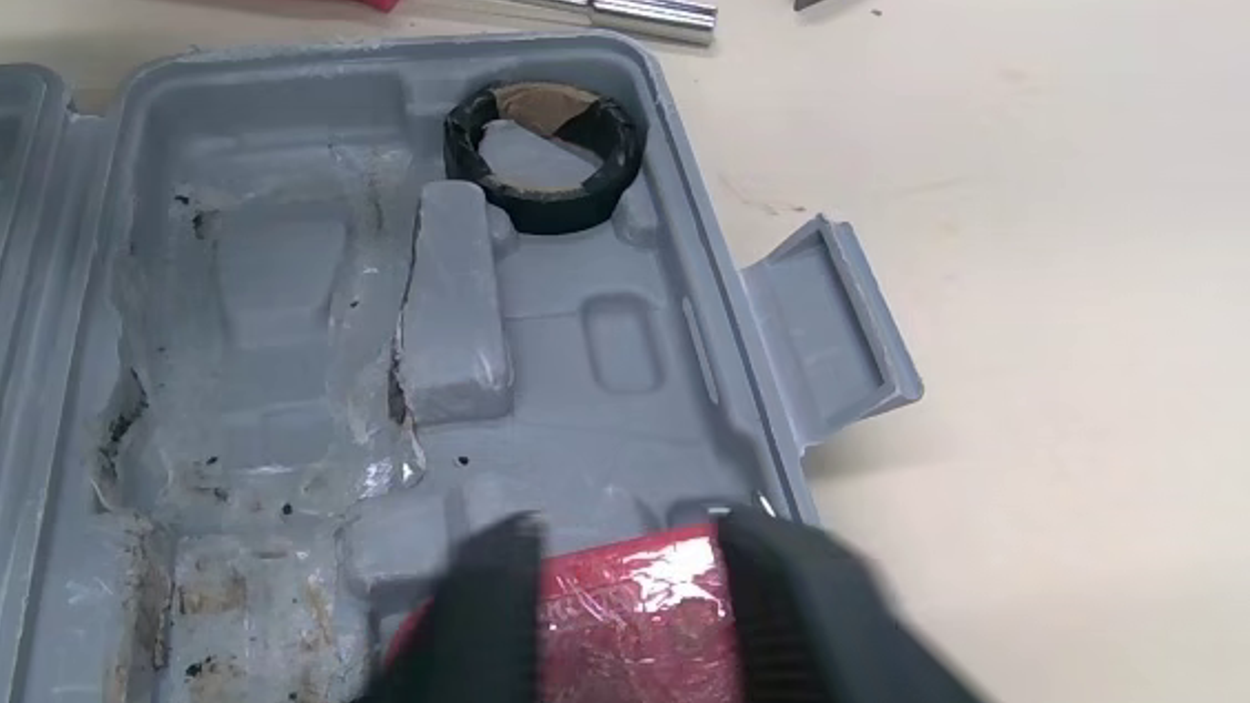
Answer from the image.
> 3.5 in of clearance, enough for the black tape roll @ [568, 114]? Reply YES or NO.
YES
